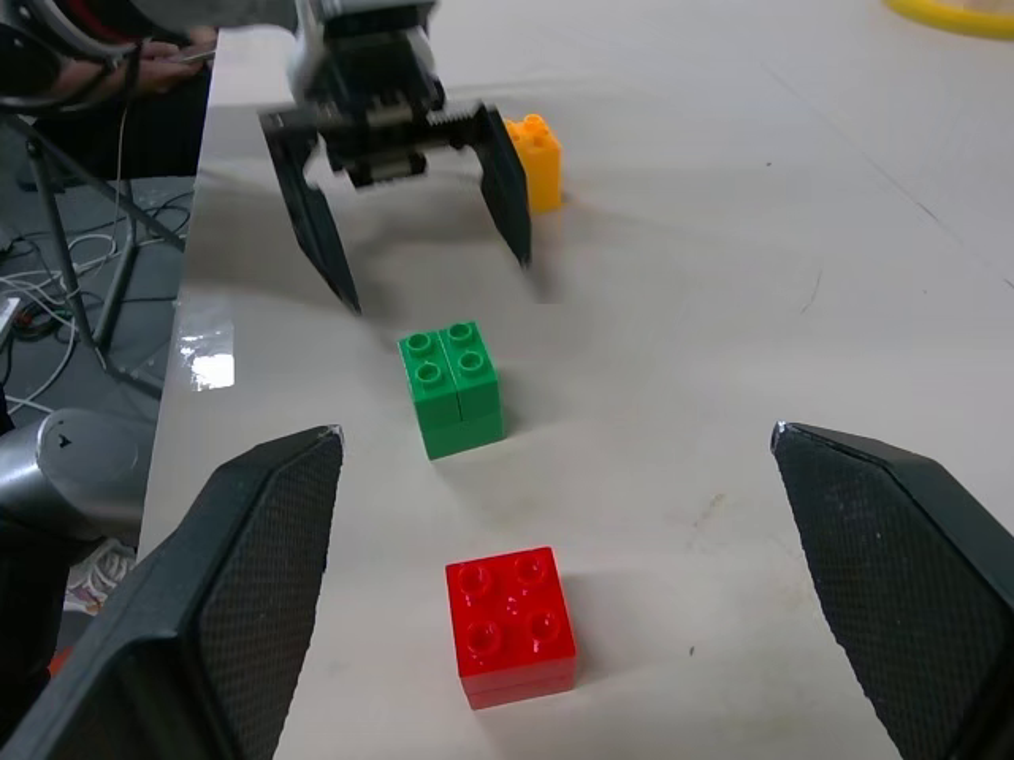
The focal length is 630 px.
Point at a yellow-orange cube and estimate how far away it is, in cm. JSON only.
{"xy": [536, 157], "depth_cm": 30.5}
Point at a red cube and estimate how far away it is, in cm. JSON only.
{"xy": [510, 624], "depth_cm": 16.0}
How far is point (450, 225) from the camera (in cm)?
32.8
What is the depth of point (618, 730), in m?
0.175
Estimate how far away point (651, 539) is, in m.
0.211
